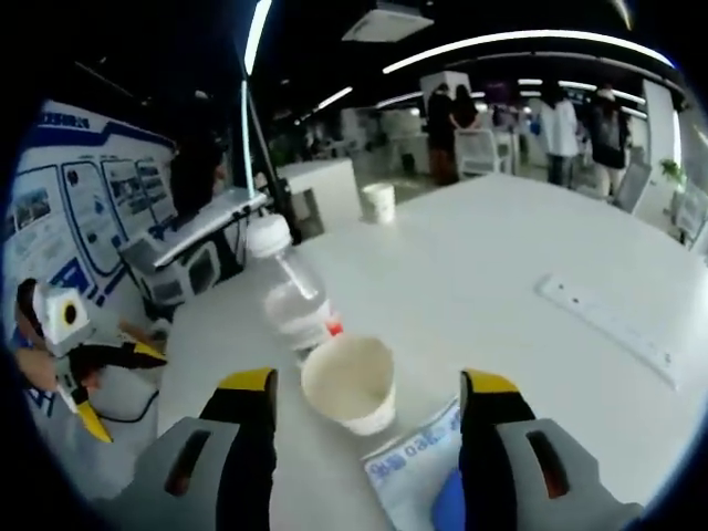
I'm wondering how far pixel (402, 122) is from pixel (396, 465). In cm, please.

That's roughly 479.3 centimetres.

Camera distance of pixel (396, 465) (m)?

It's about 0.138 metres away.

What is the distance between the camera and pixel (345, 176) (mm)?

The camera is 1835 millimetres from pixel (345, 176).

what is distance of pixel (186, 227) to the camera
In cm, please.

I'd say 47.4 centimetres.

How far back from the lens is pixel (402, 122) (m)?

I'd say 3.815 metres.

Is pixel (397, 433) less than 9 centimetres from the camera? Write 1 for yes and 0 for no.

0

